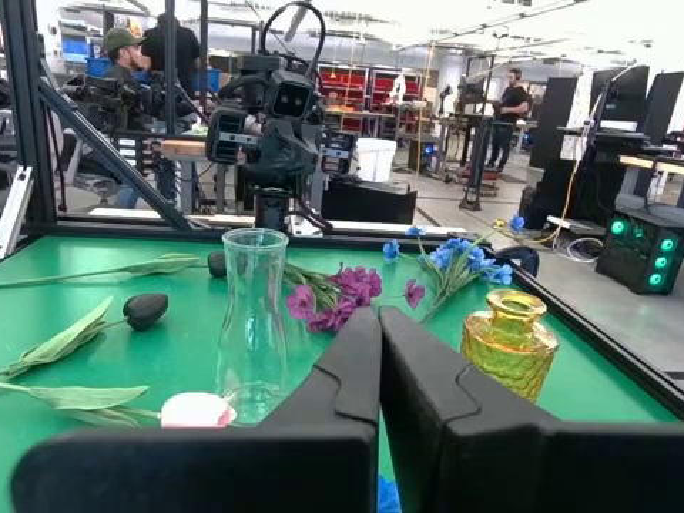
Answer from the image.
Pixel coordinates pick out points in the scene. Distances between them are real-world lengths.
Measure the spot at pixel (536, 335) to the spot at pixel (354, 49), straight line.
Somewhere around 4.76m.
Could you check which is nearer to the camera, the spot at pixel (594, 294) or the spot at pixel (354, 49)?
The spot at pixel (594, 294).
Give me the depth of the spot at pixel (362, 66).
Its depth is about 4.60m.
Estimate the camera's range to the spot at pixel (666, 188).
I'd say 3.35m.
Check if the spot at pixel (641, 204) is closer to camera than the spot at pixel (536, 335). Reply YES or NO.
NO
